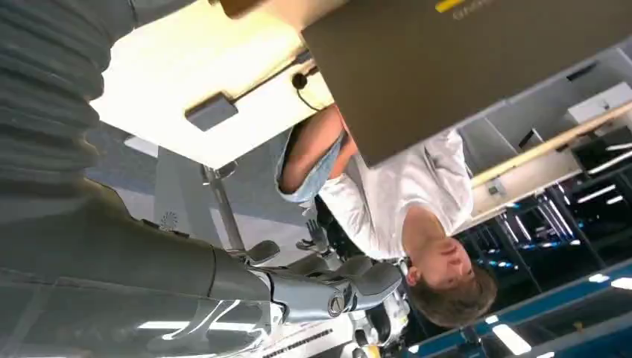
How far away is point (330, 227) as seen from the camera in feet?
6.674

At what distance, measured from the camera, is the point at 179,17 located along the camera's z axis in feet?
1.151

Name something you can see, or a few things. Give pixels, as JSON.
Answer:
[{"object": "box", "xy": [212, 111]}]
